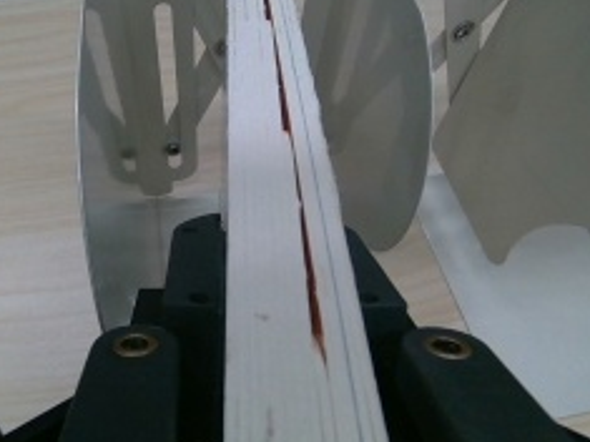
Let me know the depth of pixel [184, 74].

about 8.8 inches

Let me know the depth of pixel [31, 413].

about 8.5 inches

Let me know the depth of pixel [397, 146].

about 6.4 inches

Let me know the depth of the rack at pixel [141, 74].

about 8.3 inches

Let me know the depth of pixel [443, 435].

about 2.5 inches

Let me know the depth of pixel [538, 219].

about 9.2 inches

